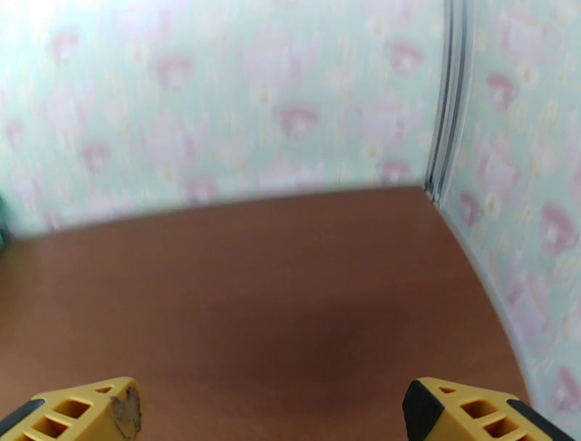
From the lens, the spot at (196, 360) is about 260 mm away.
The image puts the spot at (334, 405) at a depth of 224 mm.
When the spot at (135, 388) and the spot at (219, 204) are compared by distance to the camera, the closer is the spot at (135, 388).
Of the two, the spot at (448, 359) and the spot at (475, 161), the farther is the spot at (475, 161).
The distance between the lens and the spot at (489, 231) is 363 mm.
